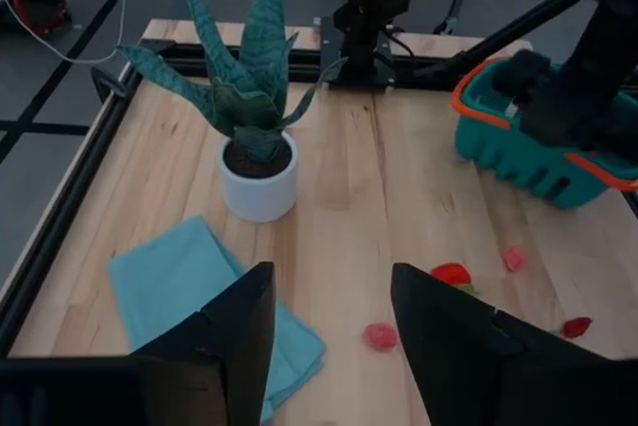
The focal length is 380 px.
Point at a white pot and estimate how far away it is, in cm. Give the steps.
Position in the image: (261, 199)
Endpoints: (222, 183), (296, 175)
Span in the image = sqrt((296 - 222)^2 + (183 - 175)^2) = 74 px
True span ≈ 8.6 cm
Depth = focal length * true span / span in the image = 380 * 8.6 / 74 = 44.2 cm
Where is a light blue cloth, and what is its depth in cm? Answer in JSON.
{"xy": [169, 276], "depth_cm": 41.4}
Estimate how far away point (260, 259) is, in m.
0.443
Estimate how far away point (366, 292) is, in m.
0.423
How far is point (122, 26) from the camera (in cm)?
243.1
